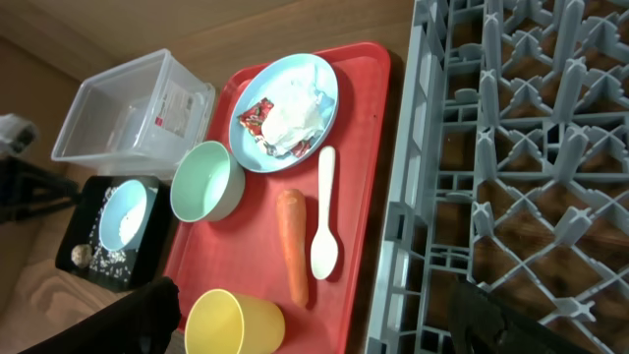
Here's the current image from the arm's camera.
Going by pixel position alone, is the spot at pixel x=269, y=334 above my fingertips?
No
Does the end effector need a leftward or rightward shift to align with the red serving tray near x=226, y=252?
left
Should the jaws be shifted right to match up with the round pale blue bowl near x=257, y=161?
No
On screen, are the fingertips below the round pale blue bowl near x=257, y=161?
Yes
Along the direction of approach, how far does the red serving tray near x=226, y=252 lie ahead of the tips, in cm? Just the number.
28
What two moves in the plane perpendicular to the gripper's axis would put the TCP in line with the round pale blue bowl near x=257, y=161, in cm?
8 left / 10 down
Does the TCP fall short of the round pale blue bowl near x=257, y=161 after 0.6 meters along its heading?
No
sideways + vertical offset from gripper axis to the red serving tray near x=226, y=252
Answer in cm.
12 left / 20 down
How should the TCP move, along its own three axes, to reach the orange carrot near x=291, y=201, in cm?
2 left / 11 down / 25 forward
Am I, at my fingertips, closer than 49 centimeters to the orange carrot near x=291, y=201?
Yes
